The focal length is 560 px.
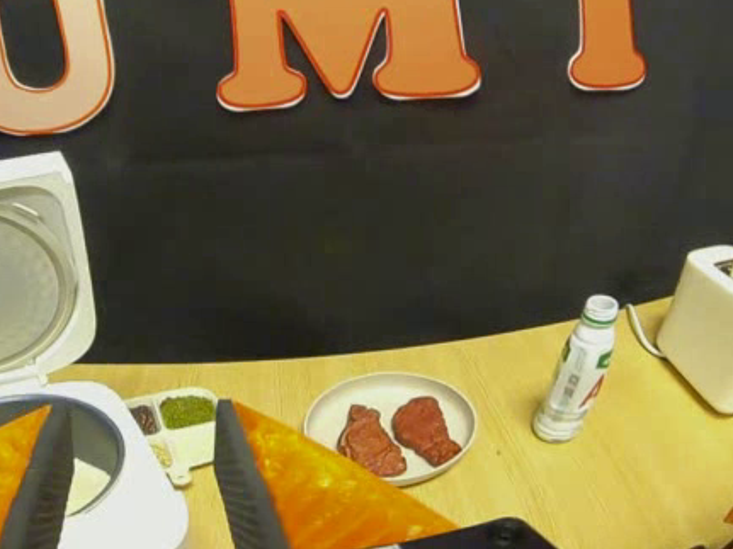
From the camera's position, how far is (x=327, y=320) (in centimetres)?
83.2

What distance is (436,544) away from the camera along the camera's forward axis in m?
0.086

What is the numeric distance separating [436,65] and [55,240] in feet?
1.697

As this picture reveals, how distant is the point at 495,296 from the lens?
2.744ft

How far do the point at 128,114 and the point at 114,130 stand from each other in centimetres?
3.3

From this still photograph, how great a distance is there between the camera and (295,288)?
0.798 meters

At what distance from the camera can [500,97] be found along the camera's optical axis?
0.686 metres

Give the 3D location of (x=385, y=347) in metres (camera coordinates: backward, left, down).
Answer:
(-0.868, -0.035, 0.130)

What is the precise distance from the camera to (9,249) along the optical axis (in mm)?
376

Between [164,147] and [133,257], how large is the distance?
0.664 feet

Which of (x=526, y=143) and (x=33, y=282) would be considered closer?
(x=33, y=282)

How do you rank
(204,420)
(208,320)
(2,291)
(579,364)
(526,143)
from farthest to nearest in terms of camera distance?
1. (208,320)
2. (526,143)
3. (204,420)
4. (579,364)
5. (2,291)

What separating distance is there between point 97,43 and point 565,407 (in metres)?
0.777

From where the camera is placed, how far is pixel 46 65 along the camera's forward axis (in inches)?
23.84

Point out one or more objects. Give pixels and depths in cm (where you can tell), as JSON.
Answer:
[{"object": "toaster", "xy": [730, 327]}, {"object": "rice cooker", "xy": [131, 546], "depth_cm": 28.2}, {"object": "small seasoning dish", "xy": [177, 415], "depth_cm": 63.1}, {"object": "drink bottle", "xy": [577, 369], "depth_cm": 55.7}]

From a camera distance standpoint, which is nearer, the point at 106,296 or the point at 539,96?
the point at 539,96

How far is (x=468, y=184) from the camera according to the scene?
74.4 cm

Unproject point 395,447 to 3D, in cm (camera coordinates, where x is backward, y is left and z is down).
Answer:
(-58.5, -4.7, 21.5)
